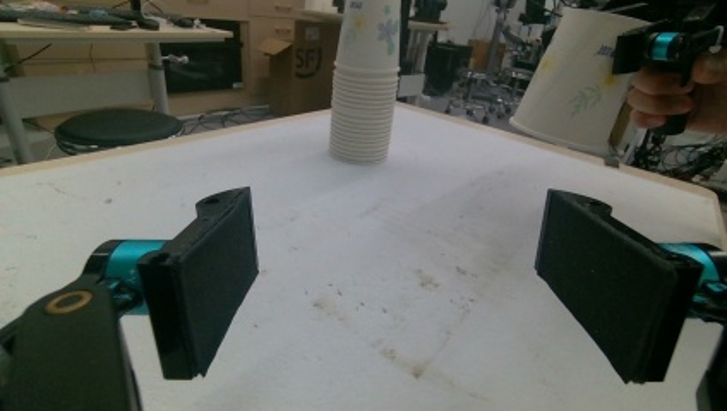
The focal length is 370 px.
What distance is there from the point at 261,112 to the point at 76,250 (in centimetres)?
282.4

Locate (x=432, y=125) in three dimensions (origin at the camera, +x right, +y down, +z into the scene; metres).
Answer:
(0.113, -0.129, 0.608)

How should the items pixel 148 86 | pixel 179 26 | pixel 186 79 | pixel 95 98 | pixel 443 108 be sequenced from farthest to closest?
pixel 443 108, pixel 186 79, pixel 148 86, pixel 95 98, pixel 179 26

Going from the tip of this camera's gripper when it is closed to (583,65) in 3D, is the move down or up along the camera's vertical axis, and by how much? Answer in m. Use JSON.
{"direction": "up", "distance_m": 0.096}

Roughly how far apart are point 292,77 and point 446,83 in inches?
64.43

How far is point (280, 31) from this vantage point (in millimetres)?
2874

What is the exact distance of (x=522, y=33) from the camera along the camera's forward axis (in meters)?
4.221

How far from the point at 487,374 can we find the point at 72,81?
1980mm

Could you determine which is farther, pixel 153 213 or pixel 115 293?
pixel 153 213

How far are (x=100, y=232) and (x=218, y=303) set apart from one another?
242 mm

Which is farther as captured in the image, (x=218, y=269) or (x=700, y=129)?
(x=700, y=129)

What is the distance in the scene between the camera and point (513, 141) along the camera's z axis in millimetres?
589

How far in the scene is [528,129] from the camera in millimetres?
265

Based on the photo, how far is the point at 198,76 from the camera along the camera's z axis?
259.6 cm

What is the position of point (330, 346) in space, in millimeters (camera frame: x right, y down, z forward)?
(-18, 75, 197)

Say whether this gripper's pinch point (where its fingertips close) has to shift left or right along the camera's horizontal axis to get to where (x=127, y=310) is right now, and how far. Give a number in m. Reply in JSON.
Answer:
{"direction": "left", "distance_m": 0.053}

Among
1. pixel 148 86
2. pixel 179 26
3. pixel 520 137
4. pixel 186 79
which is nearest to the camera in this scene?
pixel 520 137

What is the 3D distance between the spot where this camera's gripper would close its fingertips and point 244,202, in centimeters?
4.5

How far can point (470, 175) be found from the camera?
43.3 centimetres

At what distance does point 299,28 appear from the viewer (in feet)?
8.184

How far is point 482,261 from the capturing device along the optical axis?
281 millimetres

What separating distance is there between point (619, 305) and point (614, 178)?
501 mm

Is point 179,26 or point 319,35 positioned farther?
point 319,35

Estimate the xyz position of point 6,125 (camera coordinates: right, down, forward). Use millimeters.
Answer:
(-1320, -293, 1365)

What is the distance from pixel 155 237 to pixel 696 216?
1.757 ft

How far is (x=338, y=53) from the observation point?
15.60 inches

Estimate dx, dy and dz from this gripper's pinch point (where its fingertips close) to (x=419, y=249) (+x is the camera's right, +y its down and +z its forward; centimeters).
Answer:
(3.3, 2.7, 17.4)
